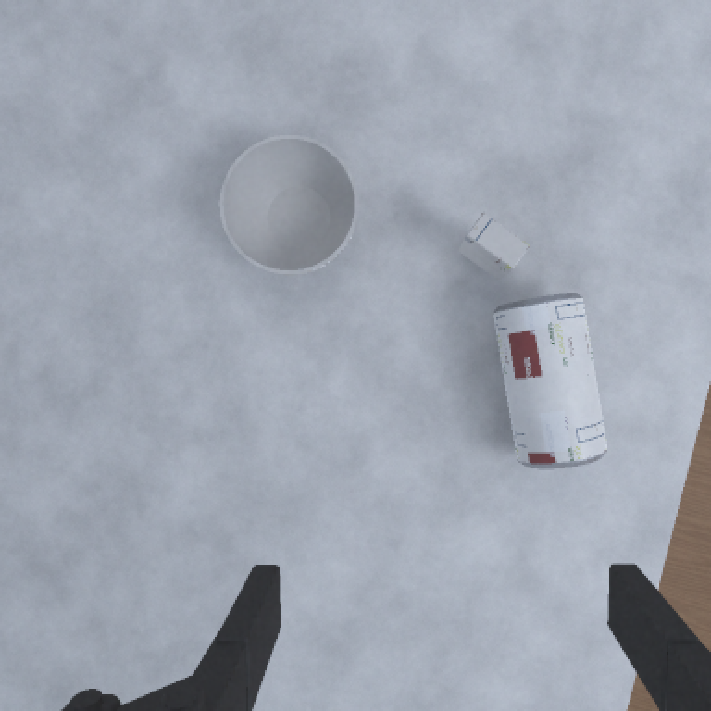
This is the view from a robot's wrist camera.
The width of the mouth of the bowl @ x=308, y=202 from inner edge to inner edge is 0.098 meters.
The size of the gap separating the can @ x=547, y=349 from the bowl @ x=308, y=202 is 0.121 meters.
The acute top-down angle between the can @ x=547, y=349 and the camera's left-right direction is 81 degrees.
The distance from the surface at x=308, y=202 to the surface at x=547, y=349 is 0.223 meters.
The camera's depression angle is 85 degrees.
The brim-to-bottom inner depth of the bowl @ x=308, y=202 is 0.042 meters.
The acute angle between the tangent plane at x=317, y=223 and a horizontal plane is 1 degree.
